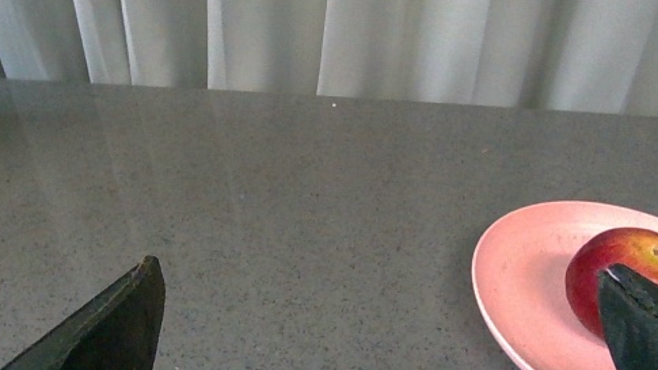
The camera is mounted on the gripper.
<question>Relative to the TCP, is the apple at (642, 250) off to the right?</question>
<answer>Yes.</answer>
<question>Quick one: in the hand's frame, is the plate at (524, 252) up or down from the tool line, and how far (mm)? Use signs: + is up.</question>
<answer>-223</answer>
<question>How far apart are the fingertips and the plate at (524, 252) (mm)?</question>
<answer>393</answer>
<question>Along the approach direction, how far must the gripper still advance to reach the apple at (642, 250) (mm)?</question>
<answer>204</answer>
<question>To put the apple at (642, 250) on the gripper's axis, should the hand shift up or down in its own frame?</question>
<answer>down</answer>
